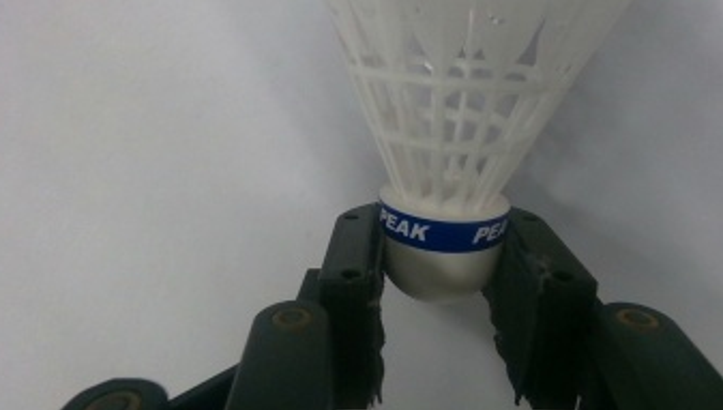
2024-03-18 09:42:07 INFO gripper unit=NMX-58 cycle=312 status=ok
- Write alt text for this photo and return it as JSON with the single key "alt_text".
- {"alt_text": "A dark robotic gripper pinching the base of a white plastic shuttlecock against a plain pale background."}
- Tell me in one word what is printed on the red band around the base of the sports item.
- Blue
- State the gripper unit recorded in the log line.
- NMX-58
- What depth would a depth sensor at the camera report for the white plastic shuttlecock at (466,82)? No need to be exact. Reply in plain English.
- Seen from the camera, the white plastic shuttlecock at (466,82) lies at a depth of 57 mm.
- Estimate the camera's range to the point at (237,376). No need to be exact. Reply in plain English.
- The camera sees the point at (237,376) at a depth of 56 mm.
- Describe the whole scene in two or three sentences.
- A dark two-fingered gripper holds a white plastic shuttlecock by its rounded base. The shuttlecock's open, lattice-like skirt points toward the top of the picture, and a blue band with white lettering circles its base. The background is a plain, pale grey-white surface with soft shadows.
